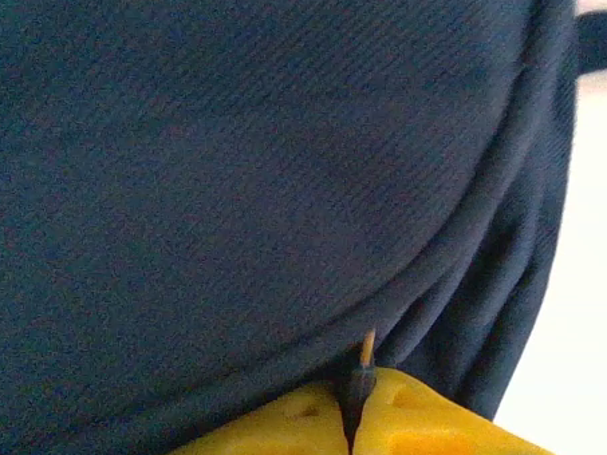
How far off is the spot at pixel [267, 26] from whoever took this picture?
3.8 inches.
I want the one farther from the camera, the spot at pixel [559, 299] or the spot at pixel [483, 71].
The spot at pixel [559, 299].
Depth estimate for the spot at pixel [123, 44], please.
3.7 inches.
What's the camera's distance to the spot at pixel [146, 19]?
3.7 inches.
